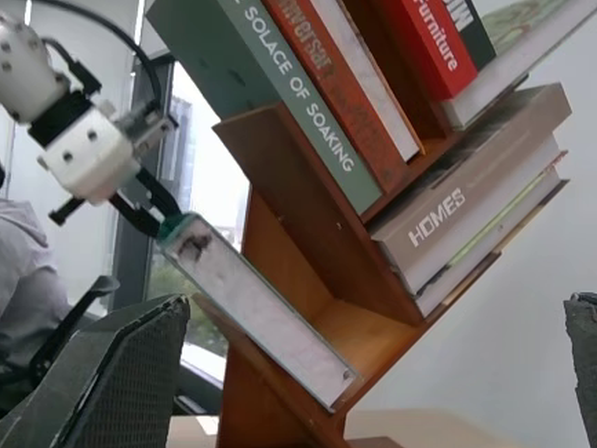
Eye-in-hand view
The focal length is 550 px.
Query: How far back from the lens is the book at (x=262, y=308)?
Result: Approximately 41.8 cm
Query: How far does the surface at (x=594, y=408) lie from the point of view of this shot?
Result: Approximately 8.5 cm
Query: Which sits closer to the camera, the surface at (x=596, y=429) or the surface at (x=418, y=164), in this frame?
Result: The surface at (x=596, y=429)
